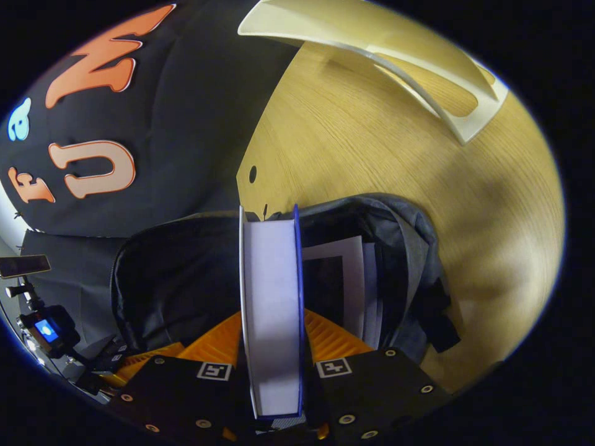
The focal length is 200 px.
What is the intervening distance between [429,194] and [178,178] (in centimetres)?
69.6

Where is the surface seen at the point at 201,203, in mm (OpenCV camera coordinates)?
(-401, -96, 762)

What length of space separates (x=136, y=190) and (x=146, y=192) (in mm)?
41

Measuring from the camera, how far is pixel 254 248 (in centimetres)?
12.4

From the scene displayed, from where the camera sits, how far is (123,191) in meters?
0.496

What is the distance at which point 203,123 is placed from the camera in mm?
433

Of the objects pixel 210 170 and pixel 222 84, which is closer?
pixel 222 84

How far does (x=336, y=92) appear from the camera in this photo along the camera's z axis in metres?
0.239

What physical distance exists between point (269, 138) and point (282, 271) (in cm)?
42.8

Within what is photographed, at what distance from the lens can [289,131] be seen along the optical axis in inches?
14.27

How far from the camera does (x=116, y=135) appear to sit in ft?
1.011

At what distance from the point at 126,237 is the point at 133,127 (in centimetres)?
69.9

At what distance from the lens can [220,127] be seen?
1.544ft

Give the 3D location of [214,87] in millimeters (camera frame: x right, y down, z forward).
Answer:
(-180, -379, 344)

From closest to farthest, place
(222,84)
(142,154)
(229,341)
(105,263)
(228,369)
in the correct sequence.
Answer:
(228,369), (229,341), (222,84), (142,154), (105,263)

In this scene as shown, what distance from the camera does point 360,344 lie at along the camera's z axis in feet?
0.294

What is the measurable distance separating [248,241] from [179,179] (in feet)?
2.054

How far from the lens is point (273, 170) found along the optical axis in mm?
433

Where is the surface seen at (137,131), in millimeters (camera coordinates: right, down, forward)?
(-406, -288, 343)

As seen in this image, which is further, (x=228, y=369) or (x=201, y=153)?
(x=201, y=153)

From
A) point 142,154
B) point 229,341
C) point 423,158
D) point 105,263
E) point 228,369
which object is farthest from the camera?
point 105,263

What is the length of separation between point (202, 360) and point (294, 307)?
0.218 ft
